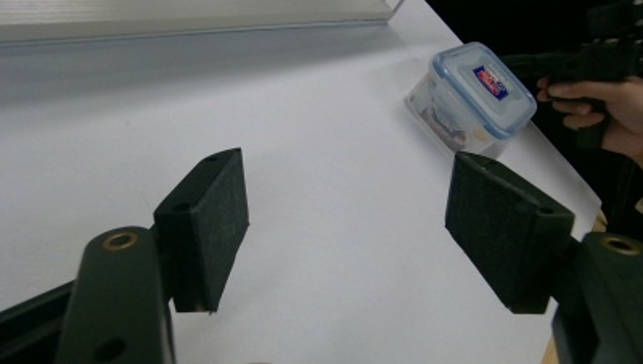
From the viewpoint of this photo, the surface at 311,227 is 20.4 centimetres away.
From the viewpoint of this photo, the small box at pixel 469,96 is 28.1 centimetres away.
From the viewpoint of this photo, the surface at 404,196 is 25.9 centimetres away.
